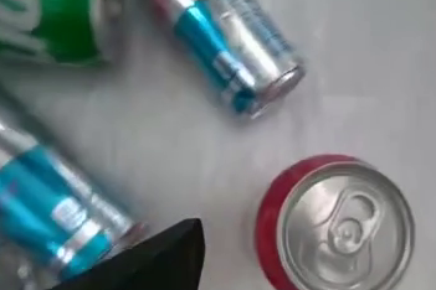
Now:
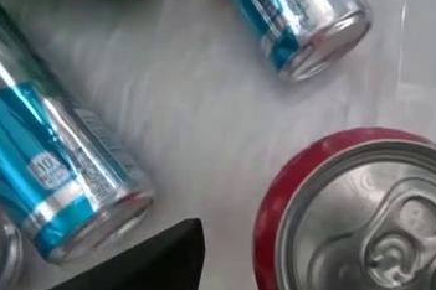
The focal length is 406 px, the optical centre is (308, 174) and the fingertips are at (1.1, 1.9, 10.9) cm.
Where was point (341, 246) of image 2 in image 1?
[315, 232]
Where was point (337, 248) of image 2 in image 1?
[312, 234]
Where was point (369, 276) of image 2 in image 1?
[336, 249]
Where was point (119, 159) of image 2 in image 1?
[121, 199]
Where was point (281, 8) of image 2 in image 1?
[238, 68]
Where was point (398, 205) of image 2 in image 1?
[346, 202]
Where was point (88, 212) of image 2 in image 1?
[103, 246]
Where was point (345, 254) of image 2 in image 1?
[318, 237]
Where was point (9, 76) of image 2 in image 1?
[22, 143]
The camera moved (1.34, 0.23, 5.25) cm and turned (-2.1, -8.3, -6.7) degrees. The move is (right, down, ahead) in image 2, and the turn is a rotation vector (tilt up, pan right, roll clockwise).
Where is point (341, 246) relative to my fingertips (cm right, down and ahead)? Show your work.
Same point in image 1: (315, 232)
Lens distortion: small, but the point shifts too little to triangulate reliably
Estimated depth ≈ 9.4 cm
Right of the camera = (x - centre x) × depth / focal length = (341 - 308) × 9.4 / 406 = 0.8 cm
Down from the camera = (y - centre y) × depth / focal length = (246 - 174) × 9.4 / 406 = 1.7 cm
From the fingertips = (right, down, depth) - fingertips = (0.8, 1.7, 9.4) - (1.1, 1.9, 10.9) = (-0.3, -0.2, -1.5) cm
Between the fingers? yes
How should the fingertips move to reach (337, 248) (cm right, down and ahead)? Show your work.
Same point in image 1: (312, 234)
Lens distortion: small
With the camera's turn undone = (312, 234) rotated by (2.1, 8.3, 6.7) degrees = (365, 223)
Shift in x = 365 - 337 = 28 px
Pixels from centre = 365 - 308 = 57 px
Depth = (focal length × move right - pixels from centre × move ahead) / shift = (406 × 1.34 - 57 × 5.25) / 28 = (544.04 - 299.25) / 28 = 244.79 / 28 = 8.7 cm
Right of the camera = (x - centre x) × depth / focal length = (337 - 308) × 8.7 / 406 = 0.6 cm
Down from the camera = (y - centre y) × depth / focal length = (248 - 174) × 8.7 / 406 = 1.6 cm
From the fingertips = (right, down, depth) - fingertips = (0.6, 1.6, 8.7) - (1.1, 1.9, 10.9) = (-0.5, -0.3, -2.2) cm
Between the fingers? maybe
